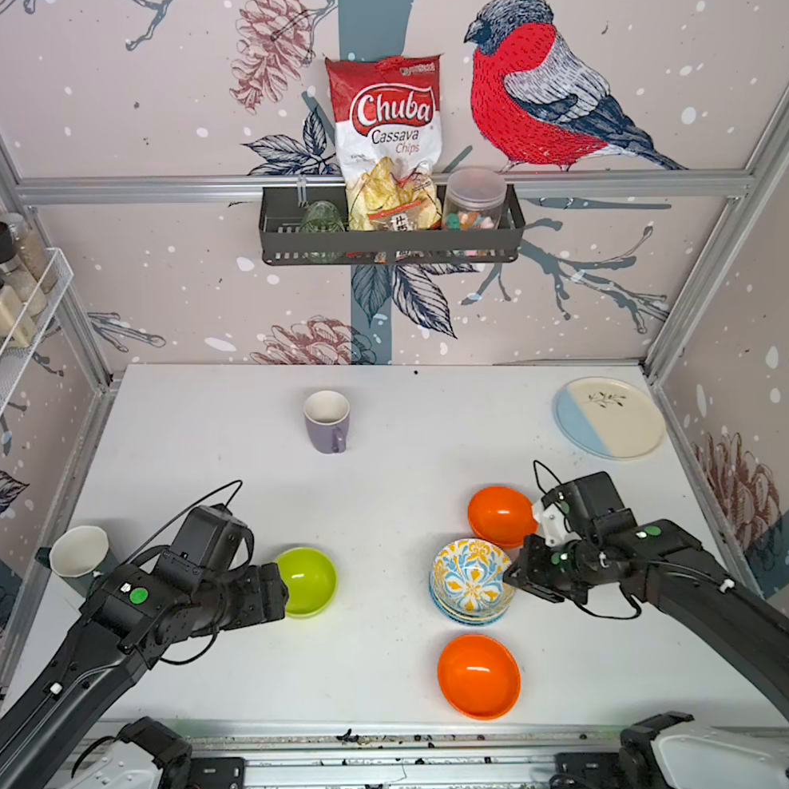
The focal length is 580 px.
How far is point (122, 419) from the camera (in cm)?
118.9
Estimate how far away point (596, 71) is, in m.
0.853
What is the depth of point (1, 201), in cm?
93.5
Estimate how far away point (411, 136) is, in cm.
84.5
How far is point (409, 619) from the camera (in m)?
0.894
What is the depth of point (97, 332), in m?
1.196
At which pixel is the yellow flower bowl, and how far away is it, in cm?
(468, 617), 81.7 cm
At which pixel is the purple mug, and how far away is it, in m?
(327, 421), 1.023 m
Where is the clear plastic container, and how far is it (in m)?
(475, 195), 0.830 m
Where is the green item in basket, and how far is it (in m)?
(314, 221), 0.934 m
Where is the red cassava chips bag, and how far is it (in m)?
(387, 112), 0.804 m
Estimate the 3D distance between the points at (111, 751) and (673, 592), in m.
0.602
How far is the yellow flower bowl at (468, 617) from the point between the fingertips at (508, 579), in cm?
8.1
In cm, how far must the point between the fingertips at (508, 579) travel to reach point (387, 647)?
20.6
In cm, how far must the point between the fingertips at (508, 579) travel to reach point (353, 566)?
24.9
